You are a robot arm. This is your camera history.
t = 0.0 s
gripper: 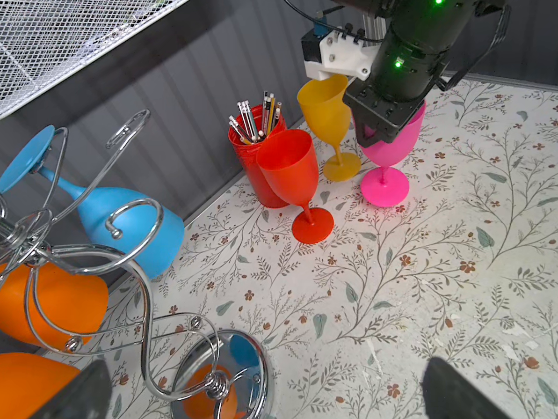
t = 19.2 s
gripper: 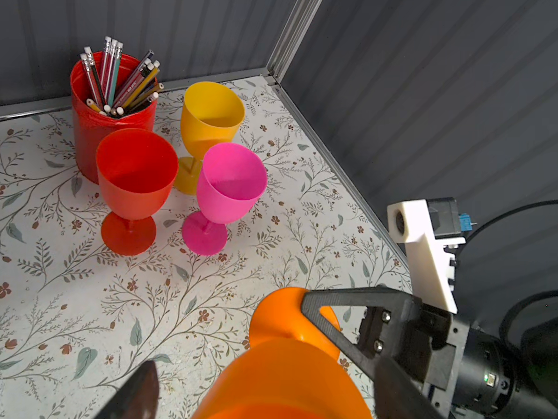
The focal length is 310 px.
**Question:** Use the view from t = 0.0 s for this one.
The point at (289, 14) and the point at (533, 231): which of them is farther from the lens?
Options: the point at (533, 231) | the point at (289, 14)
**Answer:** the point at (289, 14)

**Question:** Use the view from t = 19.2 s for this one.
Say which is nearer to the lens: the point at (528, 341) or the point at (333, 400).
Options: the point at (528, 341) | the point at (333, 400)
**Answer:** the point at (333, 400)

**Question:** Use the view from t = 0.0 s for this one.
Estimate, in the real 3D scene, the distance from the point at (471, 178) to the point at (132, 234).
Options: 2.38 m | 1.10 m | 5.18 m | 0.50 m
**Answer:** 0.50 m

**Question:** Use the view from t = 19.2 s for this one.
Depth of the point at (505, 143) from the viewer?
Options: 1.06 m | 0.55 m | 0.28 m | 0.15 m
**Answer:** 0.55 m

